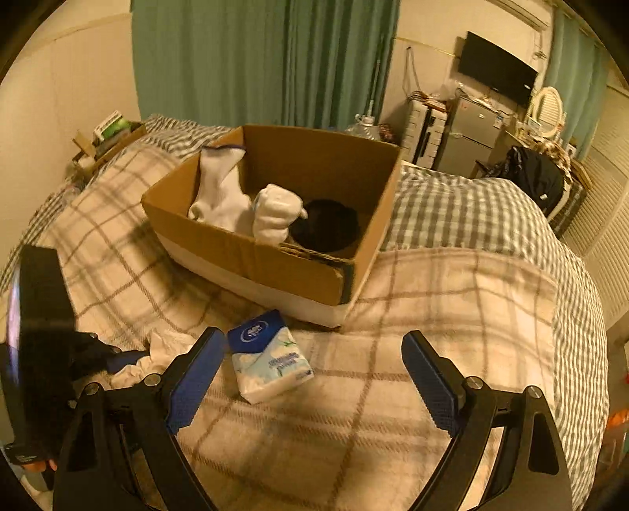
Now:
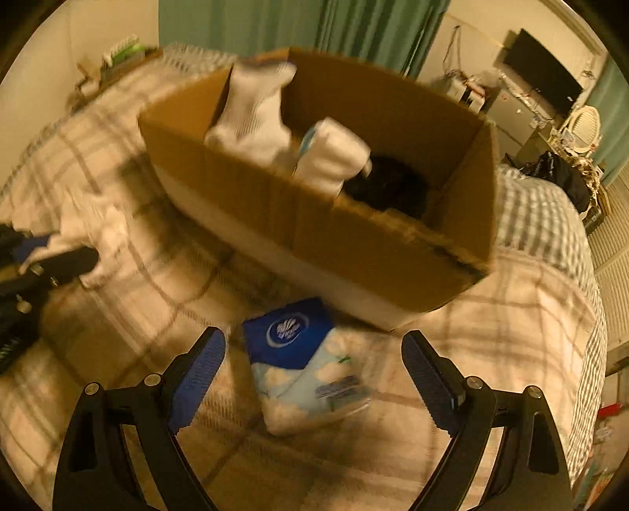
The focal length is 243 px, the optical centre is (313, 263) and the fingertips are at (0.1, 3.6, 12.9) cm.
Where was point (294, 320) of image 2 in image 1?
[259, 325]
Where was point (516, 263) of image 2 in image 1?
[449, 257]
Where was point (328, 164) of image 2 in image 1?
[270, 217]
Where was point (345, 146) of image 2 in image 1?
[281, 202]
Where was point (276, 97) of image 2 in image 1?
[234, 171]
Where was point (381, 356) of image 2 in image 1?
[325, 344]
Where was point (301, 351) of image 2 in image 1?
[261, 341]
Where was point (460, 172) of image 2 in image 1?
[382, 197]
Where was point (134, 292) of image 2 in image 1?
[152, 324]
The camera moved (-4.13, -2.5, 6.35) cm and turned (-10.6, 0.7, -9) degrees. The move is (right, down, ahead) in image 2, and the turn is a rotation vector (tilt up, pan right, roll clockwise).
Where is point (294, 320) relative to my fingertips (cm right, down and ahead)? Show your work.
In image 1: (259, 325)
Lens distortion: small
Without the rotation = (259, 325) rotated by (10.6, -0.7, 9) degrees = (252, 270)
Parallax in y = 270 - 320 = -50 px
Pixels from centre = 270 - 263 = 7 px
Depth = (focal length × move down - pixels from centre × move ahead) / parallax = (243 × (-2.5) - 7 × 6.35) / (-50) = (-607.5 - 44.45) / (-50) = -651.95 / (-50) = 13.0 cm
Right of the camera = (x - centre x) × depth / focal length = (294 - 313) × 13.0 / 243 = -1.0 cm
Down from the camera = (y - centre y) × depth / focal length = (320 - 263) × 13.0 / 243 = 3.0 cm
From the fingertips = (right, down, depth) - fingertips = (-1.0, 3.0, 13.0) - (0.1, 3.6, 12.9) = (-1.1, -0.6, 0.1) cm
Between the fingers? yes
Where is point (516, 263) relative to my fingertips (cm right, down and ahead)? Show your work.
In image 1: (449, 257)
Lens distortion: too large to triangulate
Depth ≈ 16.5 cm
Right of the camera ≈ 18.6 cm
Down from the camera ≈ -0.1 cm
From the fingertips = (right, down, depth) - fingertips = (18.6, -0.1, 16.5) - (0.1, 3.6, 12.9) = (18.5, -3.7, 3.6) cm
Between the fingers? no
